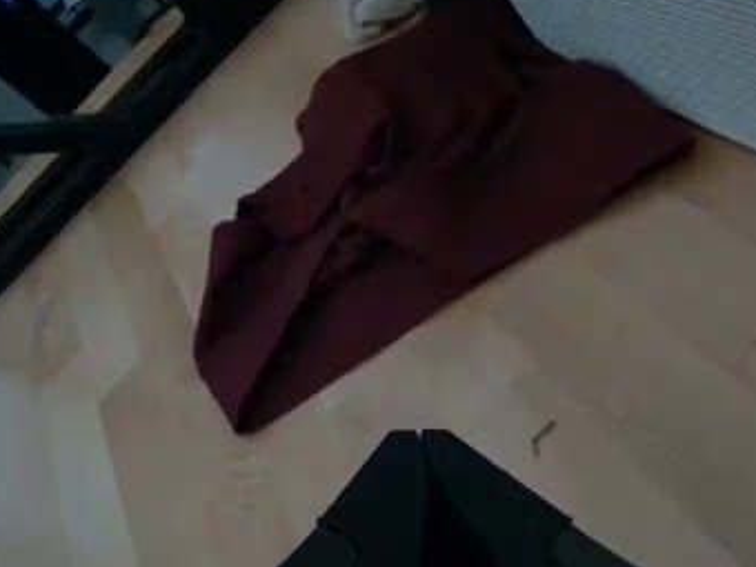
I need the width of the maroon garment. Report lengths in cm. 23 cm
